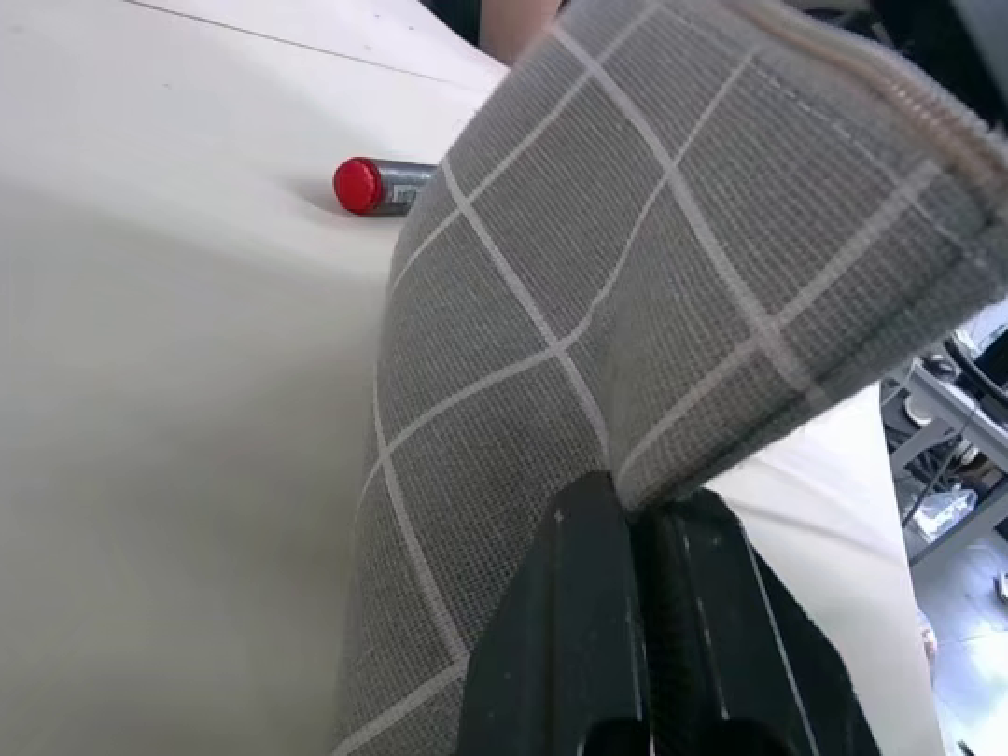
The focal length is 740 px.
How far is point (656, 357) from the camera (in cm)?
8.4
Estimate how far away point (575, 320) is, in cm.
11.6
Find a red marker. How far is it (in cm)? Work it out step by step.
Location: (376, 182)
Edges: (379, 216), (385, 160)
Size in pixels = √((385 - 379)² + (216 - 160)²) = 56 px
Real size ≈ 1.9 cm
Distance = focal length · real size / size in pixels = 740 · 1.9 / 56 = 25.1 cm
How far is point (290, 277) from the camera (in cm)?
18.5
